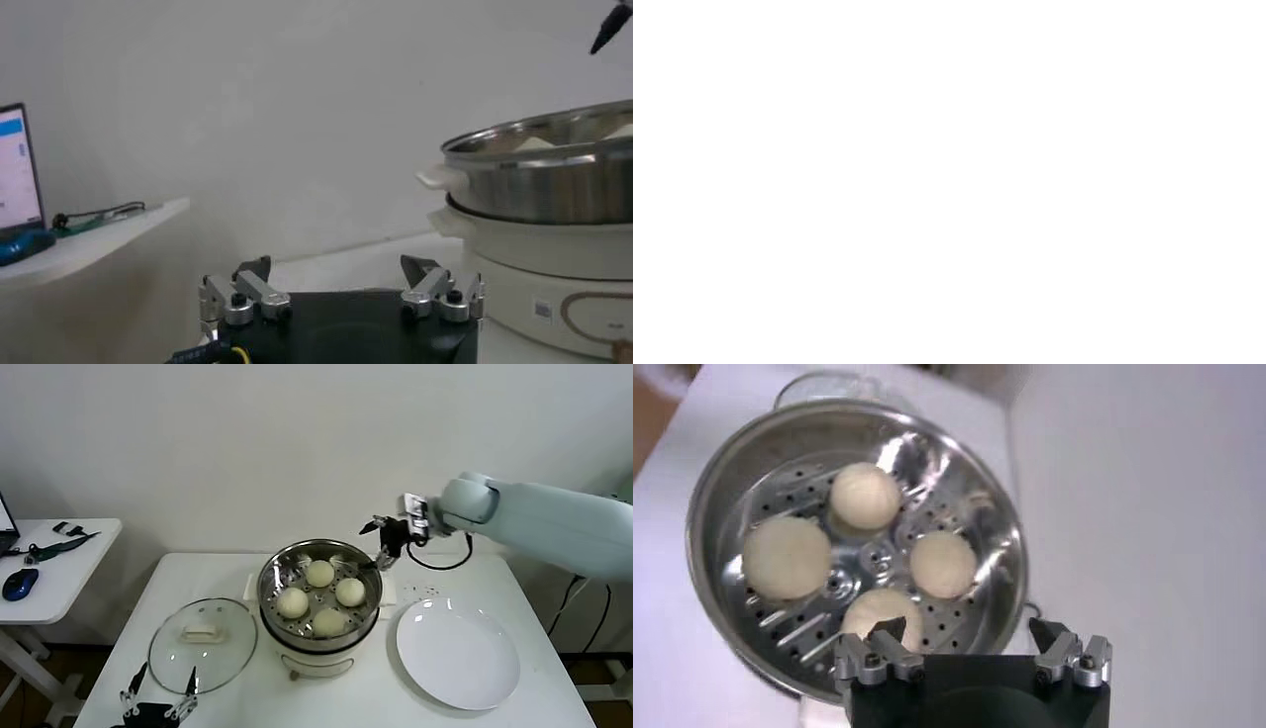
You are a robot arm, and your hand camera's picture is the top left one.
Q: Tell me whether point <141, 349> is closer to the camera than the steamer at <541, 309>.
A: no
Q: Tell me whether point <611, 231> is closer to the camera than point <276, 207>.
A: yes
Q: Tell me whether point <231, 246> is closer to the camera than point <12, 262>.
A: no
Q: What's the distance from my viewpoint to the laptop screen at <18, 168>?
A: ~625 millimetres
Q: how far away is the steamer at <541, 309> from point <611, 231>
A: ~108 millimetres
Q: What's the camera's distance to point <164, 304>?
A: ~803 millimetres
Q: How far from the camera would you say point <304, 125> is?
A: ~707 millimetres
